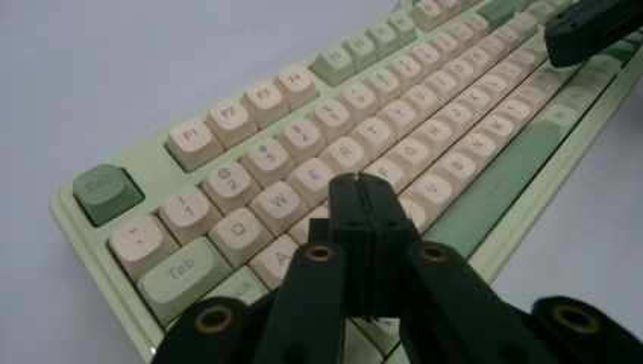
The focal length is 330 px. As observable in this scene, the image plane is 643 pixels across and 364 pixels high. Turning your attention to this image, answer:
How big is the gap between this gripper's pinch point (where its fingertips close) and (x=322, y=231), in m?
0.031

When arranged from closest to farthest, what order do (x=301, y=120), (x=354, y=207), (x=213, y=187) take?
1. (x=354, y=207)
2. (x=213, y=187)
3. (x=301, y=120)

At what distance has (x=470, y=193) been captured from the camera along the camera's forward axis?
142 mm

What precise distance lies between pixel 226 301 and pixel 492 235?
11.5cm

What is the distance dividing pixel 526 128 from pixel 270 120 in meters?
0.133

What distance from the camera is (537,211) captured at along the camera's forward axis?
0.147m

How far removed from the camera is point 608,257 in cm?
15.8

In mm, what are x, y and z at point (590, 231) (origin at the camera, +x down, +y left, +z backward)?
(25, -137, -166)

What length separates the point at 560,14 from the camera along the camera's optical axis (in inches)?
6.85

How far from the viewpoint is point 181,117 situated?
195 millimetres

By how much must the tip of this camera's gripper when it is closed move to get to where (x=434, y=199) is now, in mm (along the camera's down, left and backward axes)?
(0, -37, -23)

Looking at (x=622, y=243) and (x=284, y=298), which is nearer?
(x=284, y=298)

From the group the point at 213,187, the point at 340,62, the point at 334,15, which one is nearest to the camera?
the point at 213,187

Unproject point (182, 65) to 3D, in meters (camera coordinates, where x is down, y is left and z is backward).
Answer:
(-0.079, 0.094, -0.222)

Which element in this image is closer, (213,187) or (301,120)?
(213,187)

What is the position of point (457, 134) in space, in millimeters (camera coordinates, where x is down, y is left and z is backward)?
(-24, -68, -164)

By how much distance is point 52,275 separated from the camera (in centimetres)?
13.8

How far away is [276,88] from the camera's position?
15.6 cm

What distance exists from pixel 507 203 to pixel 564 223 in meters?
0.053

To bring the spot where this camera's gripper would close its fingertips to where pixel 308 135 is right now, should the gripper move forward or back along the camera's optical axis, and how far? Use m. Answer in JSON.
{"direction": "forward", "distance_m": 0.033}

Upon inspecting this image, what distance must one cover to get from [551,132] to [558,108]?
2.2 cm

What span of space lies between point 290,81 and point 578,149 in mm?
152

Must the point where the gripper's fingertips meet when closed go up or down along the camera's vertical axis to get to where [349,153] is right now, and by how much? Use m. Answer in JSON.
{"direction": "up", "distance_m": 0.020}

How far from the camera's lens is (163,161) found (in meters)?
0.139

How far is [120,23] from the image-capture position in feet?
0.808

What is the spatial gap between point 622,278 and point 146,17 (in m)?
0.341

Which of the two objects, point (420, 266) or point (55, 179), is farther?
point (55, 179)
